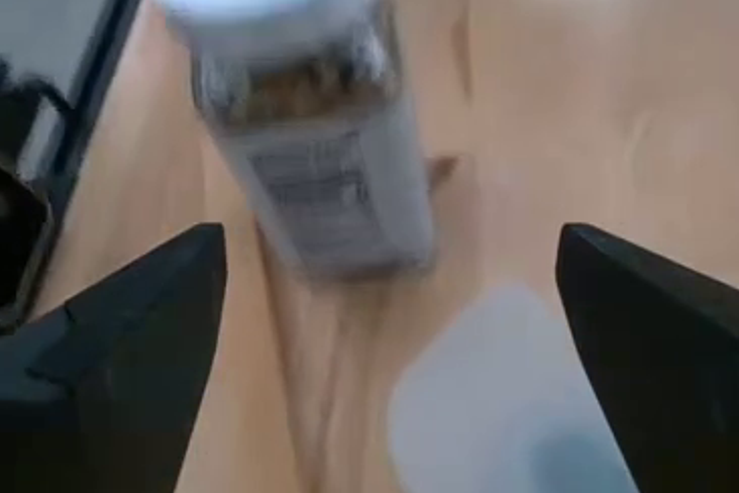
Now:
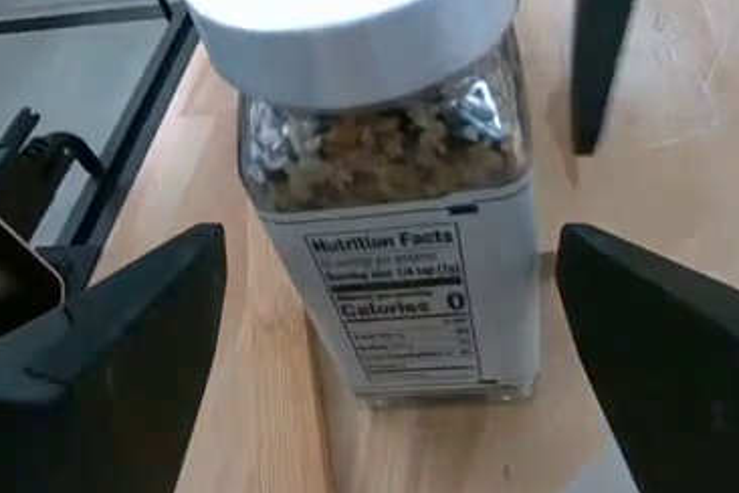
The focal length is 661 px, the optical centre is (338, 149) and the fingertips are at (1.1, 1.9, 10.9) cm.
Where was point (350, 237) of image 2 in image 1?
[279, 151]
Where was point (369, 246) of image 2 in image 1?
[294, 156]
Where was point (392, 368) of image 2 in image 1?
[319, 249]
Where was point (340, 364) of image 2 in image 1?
[280, 247]
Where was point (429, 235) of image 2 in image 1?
[335, 146]
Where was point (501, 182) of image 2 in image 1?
[383, 105]
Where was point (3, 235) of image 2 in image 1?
out of view
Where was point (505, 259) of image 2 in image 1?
[396, 163]
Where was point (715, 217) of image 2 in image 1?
[569, 119]
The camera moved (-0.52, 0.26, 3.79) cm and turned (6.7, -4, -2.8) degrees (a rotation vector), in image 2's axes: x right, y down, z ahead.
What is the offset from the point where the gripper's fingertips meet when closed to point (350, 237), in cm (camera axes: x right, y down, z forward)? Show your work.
Same point in image 1: (279, 151)
Lens distortion: small
Without the rotation = (279, 151) rotated by (-6.7, 4, 2.8) degrees = (323, 227)
Parallax in x = 323 − 350 = -27 px
Pixels from centre = 323 − 338 = -15 px
Depth = (focal length × move right − pixels from centre × move ahead) / parallax = (661 × (-0.52) − (-15) × 3.79) / (-27) = (-343.72 − (-56.85)) / (-27) = -286.87 / (-27) = 10.6 cm
Right of the camera = (x − centre x) × depth / focal length = (350 − 338) × 10.6 / 661 = 0.2 cm
Down from the camera = (y − centre y) × depth / focal length = (237 − 149) × 10.6 / 661 = 1.4 cm
From the fingertips = (right, down, depth) − fingertips = (0.2, 1.4, 10.6) − (1.1, 1.9, 10.9) = (-0.9, -0.5, -0.3) cm
Between the fingers? yes
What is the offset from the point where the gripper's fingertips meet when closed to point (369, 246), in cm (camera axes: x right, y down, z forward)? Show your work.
Same point in image 1: (294, 156)
Lens distortion: small
Without the rotation = (294, 156) rotated by (-6.7, 4, 2.8) degrees = (338, 233)
Parallax in x = 338 − 369 = -31 px
Pixels from centre = 338 − 338 = 0 px
Depth = (focal length × move right − pixels from centre × move ahead) / parallax = (661 × (-0.52) − 0 × 3.79) / (-31) = (-343.72 − 0) / (-31) = -343.72 / (-31) = 11.1 cm
Right of the camera = (x − centre x) × depth / focal length = (369 − 338) × 11.1 / 661 = 0.5 cm
Down from the camera = (y − centre y) × depth / focal length = (246 − 149) × 11.1 / 661 = 1.6 cm
From the fingertips = (right, down, depth) − fingertips = (0.5, 1.6, 11.1) − (1.1, 1.9, 10.9) = (-0.6, -0.3, 0.2) cm
Between the fingers? yes
